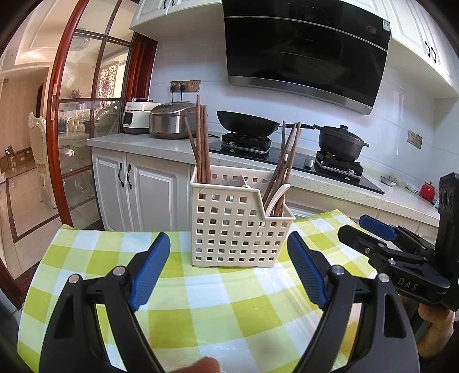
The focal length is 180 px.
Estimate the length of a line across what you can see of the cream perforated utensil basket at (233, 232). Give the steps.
Actual size ≈ 16.0 cm
Opposite edges: (242, 168), (242, 266)
Size in the image = 266 - 168 = 98 px
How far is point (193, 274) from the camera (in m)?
0.249
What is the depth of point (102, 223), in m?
1.138
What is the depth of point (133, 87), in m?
1.135
